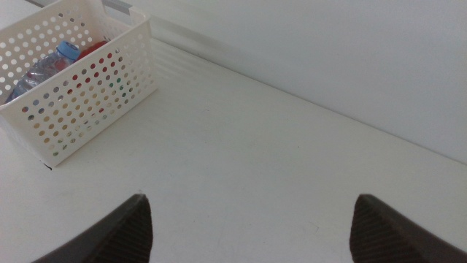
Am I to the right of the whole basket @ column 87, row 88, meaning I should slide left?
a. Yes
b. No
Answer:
a
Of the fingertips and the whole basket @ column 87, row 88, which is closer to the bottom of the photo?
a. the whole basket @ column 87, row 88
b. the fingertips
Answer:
b
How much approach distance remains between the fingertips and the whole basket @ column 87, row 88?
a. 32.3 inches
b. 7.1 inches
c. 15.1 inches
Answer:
c
